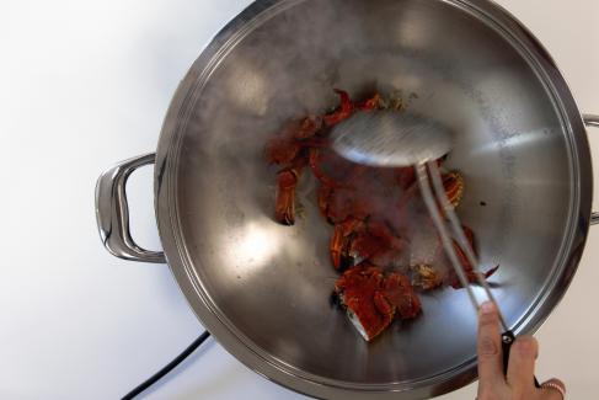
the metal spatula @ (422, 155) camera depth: 71.2 cm
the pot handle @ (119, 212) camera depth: 64.7 cm
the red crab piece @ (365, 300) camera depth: 71.1 cm
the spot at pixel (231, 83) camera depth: 66.4 cm
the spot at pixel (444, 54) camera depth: 71.6 cm
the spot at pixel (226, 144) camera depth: 68.5 cm
